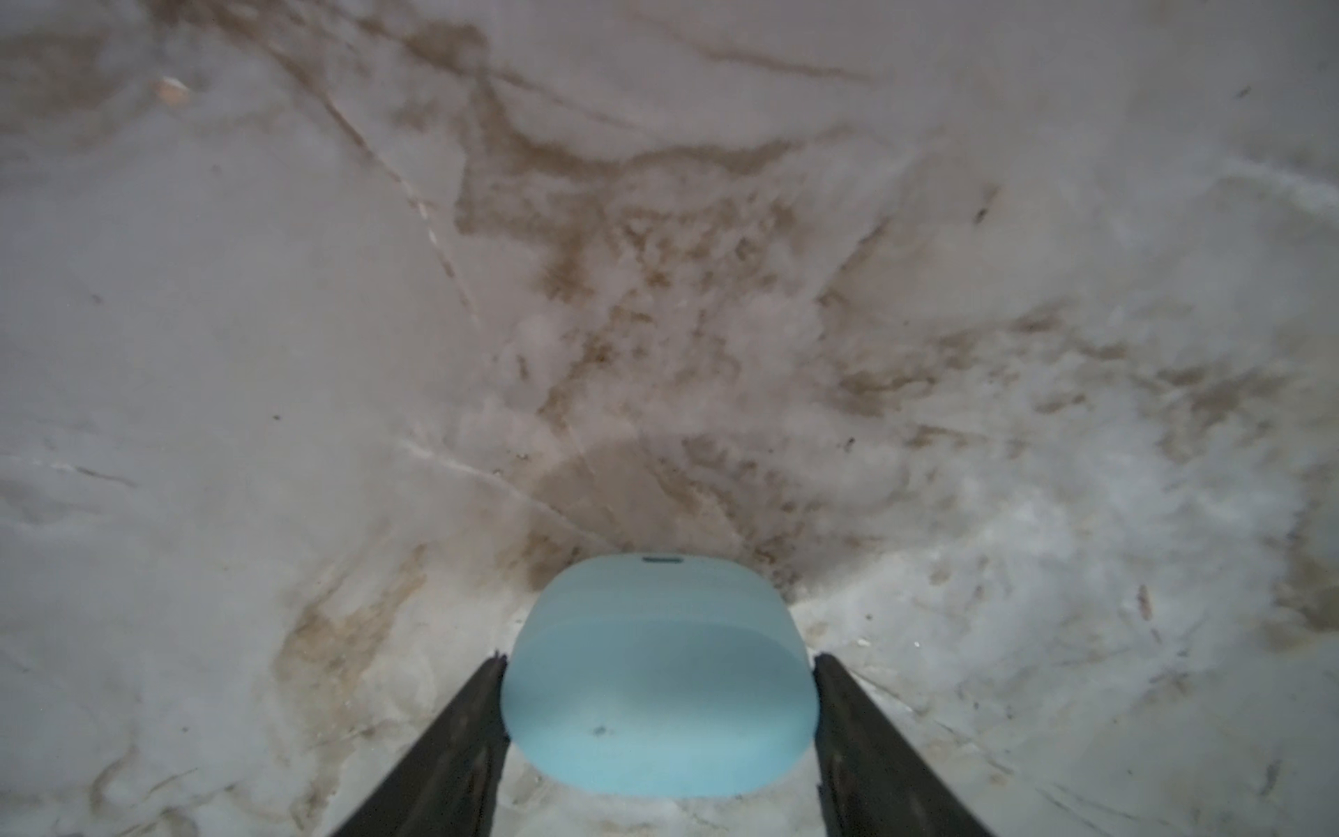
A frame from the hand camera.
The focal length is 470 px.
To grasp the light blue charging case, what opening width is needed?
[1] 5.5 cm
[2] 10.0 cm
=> 1
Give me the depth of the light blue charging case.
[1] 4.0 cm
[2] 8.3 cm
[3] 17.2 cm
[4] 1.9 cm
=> 2
